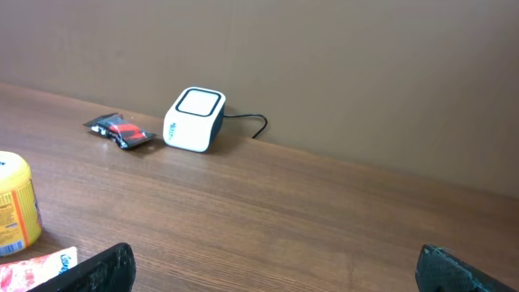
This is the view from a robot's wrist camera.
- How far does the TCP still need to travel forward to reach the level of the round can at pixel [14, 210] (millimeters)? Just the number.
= 151
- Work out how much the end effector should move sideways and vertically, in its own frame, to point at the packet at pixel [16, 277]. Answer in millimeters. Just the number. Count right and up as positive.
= [-210, -120]
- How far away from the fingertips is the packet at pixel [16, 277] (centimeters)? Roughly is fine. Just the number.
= 26
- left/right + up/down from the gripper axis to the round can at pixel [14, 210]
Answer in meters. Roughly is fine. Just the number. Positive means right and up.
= [-0.25, -0.09]
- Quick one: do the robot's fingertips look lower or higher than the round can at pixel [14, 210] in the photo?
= lower
